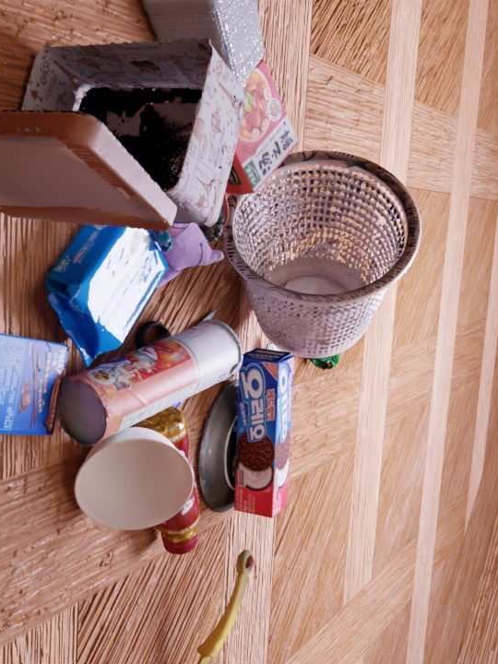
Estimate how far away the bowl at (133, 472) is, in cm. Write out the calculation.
Edge pixels: (74, 481), (195, 481)
Actual size ~ 12.2 cm
Size in pixels = 195 - 74 = 121 px
Focal length ~ 850 px
Distance from the camera = focal length * actual size / size in pixels = 850 * 12.2 / 121 = 85.7 cm
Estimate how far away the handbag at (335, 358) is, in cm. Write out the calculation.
Edge pixels: (338, 281), (317, 367)
Actual size ~ 13.3 cm
Size in pixels = sqrt((338 - 317)**2 + (367 - 281)**2) = 89 px
Distance from the camera = focal length * actual size / size in pixels = 850 * 13.3 / 89 = 127.0 cm
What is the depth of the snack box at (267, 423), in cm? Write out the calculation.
Edge pixels: (266, 349), (259, 515)
Actual size ~ 21.1 cm
Size in pixels = sqrt((266 - 259)**2 + (515 - 349)**2) = 166 px
Distance from the camera = focal length * actual size / size in pixels = 850 * 21.1 / 166 = 108.0 cm
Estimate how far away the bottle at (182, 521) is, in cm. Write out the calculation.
Edge pixels: (157, 413), (188, 552)
Actual size ~ 15.9 cm
Size in pixels = sqrt((188 - 157)**2 + (552 - 413)**2) = 142 px
Distance from the camera = focal length * actual size / size in pixels = 850 * 15.9 / 142 = 95.2 cm
